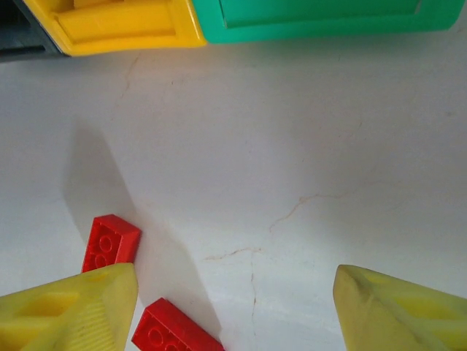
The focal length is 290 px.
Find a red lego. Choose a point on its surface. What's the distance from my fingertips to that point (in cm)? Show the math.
Where the fingertips would meet: pixel (236, 278), depth ≈ 9.4 cm
Red lego: pixel (114, 238), depth ≈ 21.6 cm
Ahead = object depth - fingertip depth = 21.6 - 9.4 = 12.2 cm
Right of the fingertips ≈ -9.1 cm
Down from the fingertips ≈ 1.4 cm
Total distance = √(ahead² + right² + down²) = √(12.2² + (-9.1)² + 1.4²) = 15.3 cm
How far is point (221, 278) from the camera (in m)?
0.202
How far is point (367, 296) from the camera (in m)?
0.073
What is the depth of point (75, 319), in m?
0.061
